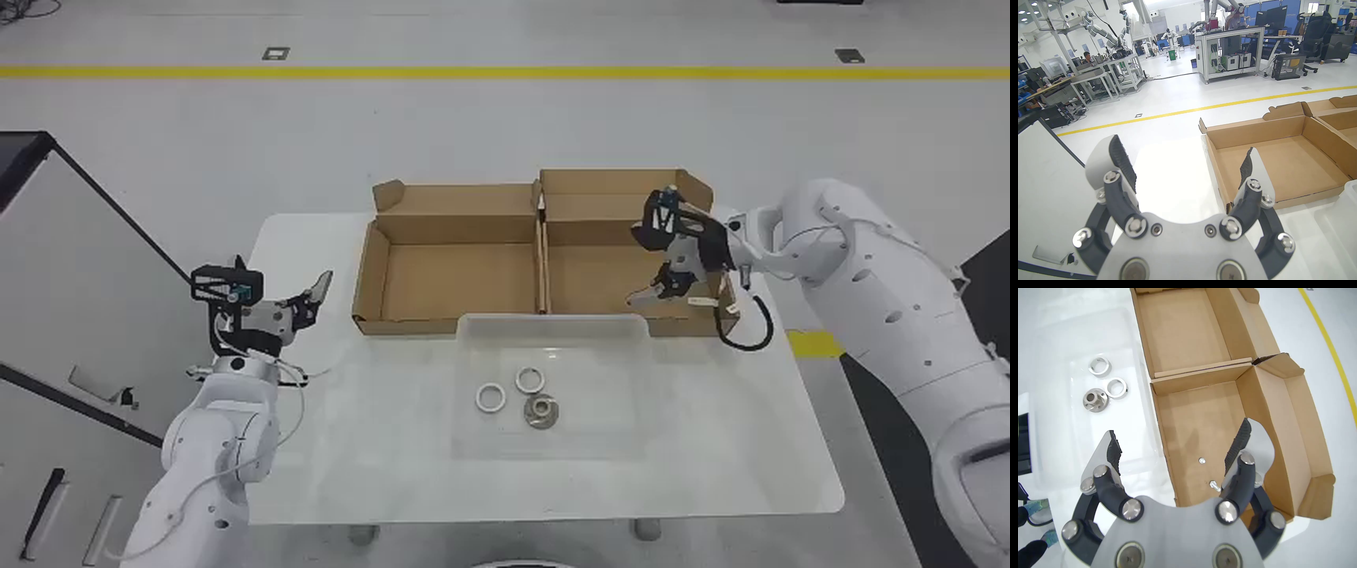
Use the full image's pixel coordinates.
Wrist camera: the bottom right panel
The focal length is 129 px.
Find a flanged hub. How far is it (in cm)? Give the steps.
Position in the image: (1095, 400)
Opposite edges: (1090, 411), (1101, 389)
Span in pixels = √((1101 - 1090)² + (411 - 389)²) = 25 px
True span ≈ 5.5 cm
Distance = focal length × true span / span in pixels = 129 × 5.5 / 25 = 28.4 cm
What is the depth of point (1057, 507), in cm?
26.2
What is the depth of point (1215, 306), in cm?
33.6
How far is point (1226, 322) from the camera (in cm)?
31.6
